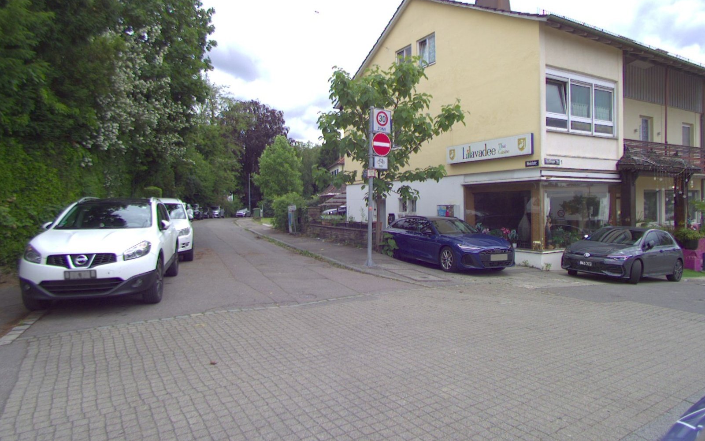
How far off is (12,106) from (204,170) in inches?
1549

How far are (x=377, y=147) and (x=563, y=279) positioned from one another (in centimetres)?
559

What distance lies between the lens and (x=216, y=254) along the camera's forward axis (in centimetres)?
1299

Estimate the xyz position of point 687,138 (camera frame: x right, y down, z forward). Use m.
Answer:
(15.56, -3.67, 20.73)

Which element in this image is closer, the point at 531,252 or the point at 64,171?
the point at 64,171

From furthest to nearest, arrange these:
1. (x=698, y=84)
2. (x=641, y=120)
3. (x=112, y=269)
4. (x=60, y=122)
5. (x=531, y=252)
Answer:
(x=698, y=84) → (x=641, y=120) → (x=531, y=252) → (x=60, y=122) → (x=112, y=269)

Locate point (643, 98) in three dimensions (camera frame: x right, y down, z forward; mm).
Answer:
(12249, -4973, 18660)

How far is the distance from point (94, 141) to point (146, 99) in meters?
4.80

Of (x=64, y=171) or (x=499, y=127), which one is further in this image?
(x=499, y=127)

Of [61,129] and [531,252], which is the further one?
[531,252]

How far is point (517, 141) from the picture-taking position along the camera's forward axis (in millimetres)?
13392

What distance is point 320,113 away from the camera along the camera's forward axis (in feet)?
49.2

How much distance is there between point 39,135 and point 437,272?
9202 millimetres

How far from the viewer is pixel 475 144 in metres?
14.9

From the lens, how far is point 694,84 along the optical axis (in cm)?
2097

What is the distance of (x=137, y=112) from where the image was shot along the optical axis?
1242 cm

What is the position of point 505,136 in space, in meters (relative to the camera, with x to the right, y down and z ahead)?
(4.80, -2.54, 13.79)

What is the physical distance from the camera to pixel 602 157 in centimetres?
1448

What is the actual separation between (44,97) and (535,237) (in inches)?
510

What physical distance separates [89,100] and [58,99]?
0.95 metres

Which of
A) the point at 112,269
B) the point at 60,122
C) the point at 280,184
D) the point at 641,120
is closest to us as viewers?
the point at 112,269

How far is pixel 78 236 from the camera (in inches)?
239

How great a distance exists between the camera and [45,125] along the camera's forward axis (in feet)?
27.7
